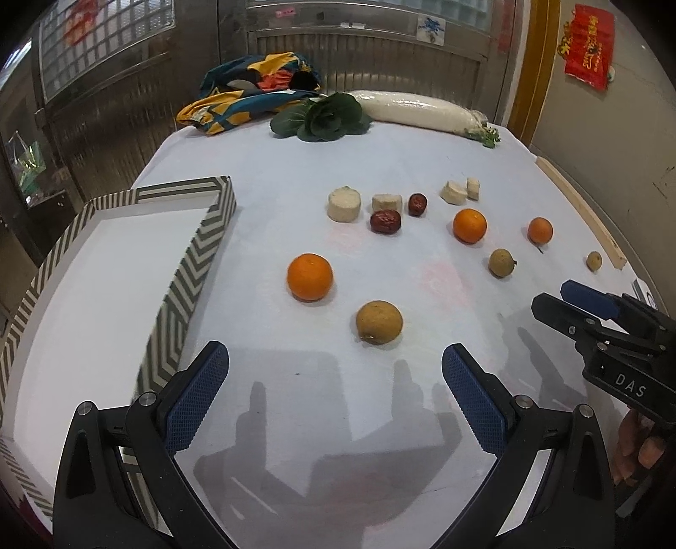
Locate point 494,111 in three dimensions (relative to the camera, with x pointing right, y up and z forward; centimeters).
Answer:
(49.3, 50.8, 56.9)

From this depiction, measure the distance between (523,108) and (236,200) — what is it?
83.5 centimetres

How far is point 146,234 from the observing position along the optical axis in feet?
0.729

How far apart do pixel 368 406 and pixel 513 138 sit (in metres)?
0.736

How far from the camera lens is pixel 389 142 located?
0.374 m

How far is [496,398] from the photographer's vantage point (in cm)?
6.6

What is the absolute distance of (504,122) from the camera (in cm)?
57.6

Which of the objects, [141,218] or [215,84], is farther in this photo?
[215,84]

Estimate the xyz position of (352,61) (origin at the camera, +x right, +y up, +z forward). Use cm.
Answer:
(4.7, 54.6, 49.5)

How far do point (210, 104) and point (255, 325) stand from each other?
46.8cm

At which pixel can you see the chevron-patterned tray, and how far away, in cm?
[199, 254], 17.4 cm

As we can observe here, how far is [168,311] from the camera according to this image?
0.436 feet

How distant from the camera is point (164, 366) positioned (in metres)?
0.124

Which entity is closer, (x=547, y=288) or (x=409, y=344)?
(x=409, y=344)

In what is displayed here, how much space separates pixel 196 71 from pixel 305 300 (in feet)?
2.324

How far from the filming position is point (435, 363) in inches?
6.00

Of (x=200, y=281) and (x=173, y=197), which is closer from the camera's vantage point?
(x=200, y=281)

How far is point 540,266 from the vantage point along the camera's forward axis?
211 mm
